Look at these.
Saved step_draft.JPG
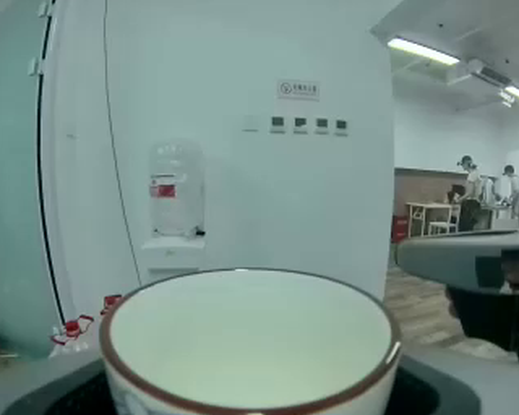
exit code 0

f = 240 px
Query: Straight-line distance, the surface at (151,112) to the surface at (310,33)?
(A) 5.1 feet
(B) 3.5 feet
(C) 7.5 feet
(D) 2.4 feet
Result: (B) 3.5 feet
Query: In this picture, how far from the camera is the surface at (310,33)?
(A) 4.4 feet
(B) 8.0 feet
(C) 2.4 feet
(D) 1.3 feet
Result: (A) 4.4 feet
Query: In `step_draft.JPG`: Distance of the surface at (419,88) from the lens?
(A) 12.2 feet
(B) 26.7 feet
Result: (A) 12.2 feet
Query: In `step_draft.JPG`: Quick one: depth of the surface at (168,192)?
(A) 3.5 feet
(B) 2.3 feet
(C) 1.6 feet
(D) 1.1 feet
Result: (A) 3.5 feet
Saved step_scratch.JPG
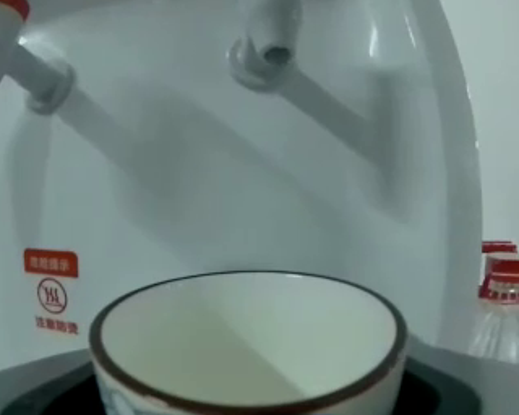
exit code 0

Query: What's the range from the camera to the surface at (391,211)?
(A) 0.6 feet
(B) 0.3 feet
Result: (B) 0.3 feet
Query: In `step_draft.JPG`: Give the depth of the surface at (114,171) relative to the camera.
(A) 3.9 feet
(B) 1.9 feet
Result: (A) 3.9 feet
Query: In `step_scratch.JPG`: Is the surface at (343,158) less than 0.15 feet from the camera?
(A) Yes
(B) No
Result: (B) No
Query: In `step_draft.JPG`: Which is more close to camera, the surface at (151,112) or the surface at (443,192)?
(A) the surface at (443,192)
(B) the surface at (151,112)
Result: (B) the surface at (151,112)
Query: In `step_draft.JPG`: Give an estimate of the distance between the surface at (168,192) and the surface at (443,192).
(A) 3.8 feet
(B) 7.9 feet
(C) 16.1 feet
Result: (C) 16.1 feet
